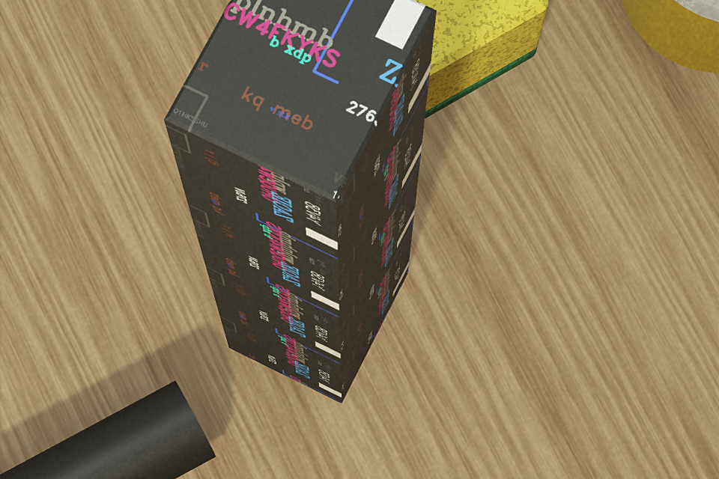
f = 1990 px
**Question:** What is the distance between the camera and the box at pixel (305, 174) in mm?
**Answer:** About 377 millimetres

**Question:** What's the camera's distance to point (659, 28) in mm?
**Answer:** About 592 millimetres

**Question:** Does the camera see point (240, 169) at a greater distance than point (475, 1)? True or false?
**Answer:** False

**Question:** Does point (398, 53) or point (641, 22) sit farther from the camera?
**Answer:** Point (641, 22)

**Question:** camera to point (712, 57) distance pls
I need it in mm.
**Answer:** About 594 millimetres

